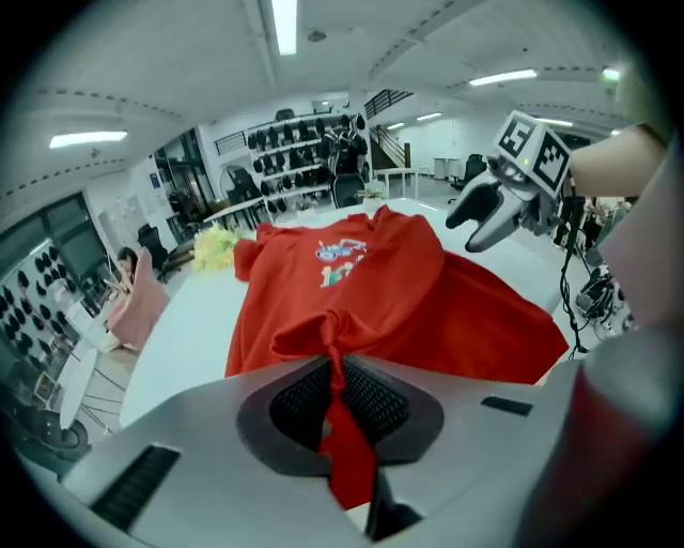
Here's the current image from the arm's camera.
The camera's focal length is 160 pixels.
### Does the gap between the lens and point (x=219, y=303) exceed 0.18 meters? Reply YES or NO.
YES

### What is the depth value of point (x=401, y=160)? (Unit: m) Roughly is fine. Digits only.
5.0

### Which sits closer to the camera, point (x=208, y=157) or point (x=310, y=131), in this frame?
point (x=310, y=131)

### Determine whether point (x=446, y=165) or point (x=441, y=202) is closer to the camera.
point (x=441, y=202)

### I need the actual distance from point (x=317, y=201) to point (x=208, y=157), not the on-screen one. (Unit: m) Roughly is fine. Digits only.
6.3

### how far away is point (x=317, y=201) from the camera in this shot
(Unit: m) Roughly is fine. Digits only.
3.6

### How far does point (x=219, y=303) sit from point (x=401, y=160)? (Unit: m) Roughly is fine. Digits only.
6.9

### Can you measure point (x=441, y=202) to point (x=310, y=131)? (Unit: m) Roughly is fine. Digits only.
3.0

